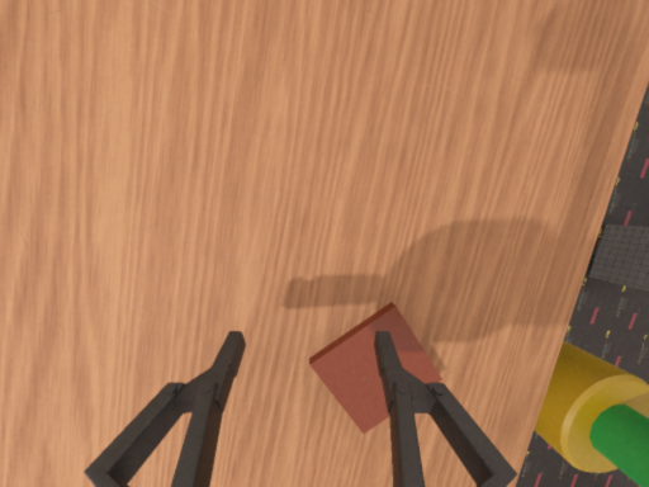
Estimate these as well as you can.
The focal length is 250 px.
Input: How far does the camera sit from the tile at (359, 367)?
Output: 0.174m.
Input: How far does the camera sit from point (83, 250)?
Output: 0.147m.
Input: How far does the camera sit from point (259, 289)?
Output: 0.164m.
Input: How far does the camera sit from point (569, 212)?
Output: 0.185m.
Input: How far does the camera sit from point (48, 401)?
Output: 0.158m.
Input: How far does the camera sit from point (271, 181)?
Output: 0.155m.
